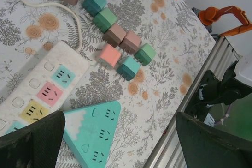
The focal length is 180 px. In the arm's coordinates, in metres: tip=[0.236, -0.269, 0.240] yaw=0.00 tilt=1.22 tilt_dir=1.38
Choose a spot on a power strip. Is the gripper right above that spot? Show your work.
Power strip: pixel (71, 61)
Spot straight below the gripper: (70, 132)
Gap right in the image ≈ -0.007 m
Gap up in the image ≈ 0.136 m
Image right, in the arm's axes = (cos(yaw), sin(yaw)) = (cos(0.00), sin(0.00)) = (1.000, 0.000)
Image up, in the arm's axes = (-sin(yaw), cos(yaw)) = (0.000, 1.000)
Move = gap right · image right + gap up · image up = -0.007 · (1.000, 0.000) + 0.136 · (0.000, 1.000) = (-0.007, 0.136) m
Target = tip + move = (0.236, -0.269) + (-0.007, 0.136) = (0.229, -0.133) m
Distance to move = √((-0.007)² + 0.136²) = 0.136 m
Lined up (within 0.02 m)? 0.136 ≥ 0.02, so no
